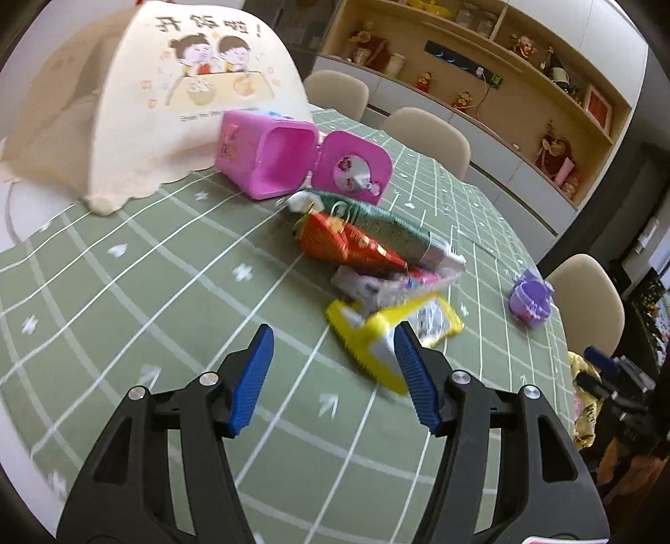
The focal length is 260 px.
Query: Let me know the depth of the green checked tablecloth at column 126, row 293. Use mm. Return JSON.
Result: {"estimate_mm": 130}
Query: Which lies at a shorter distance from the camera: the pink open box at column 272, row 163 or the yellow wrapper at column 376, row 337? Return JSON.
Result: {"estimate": "yellow wrapper"}
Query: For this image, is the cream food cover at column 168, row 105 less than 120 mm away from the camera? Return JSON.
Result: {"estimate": false}
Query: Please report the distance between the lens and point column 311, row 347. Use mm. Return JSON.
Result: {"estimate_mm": 158}
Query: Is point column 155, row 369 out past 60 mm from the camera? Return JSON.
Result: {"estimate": true}
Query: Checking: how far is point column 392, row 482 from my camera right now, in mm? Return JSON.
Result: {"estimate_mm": 109}
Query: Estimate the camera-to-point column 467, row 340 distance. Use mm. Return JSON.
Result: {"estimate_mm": 210}
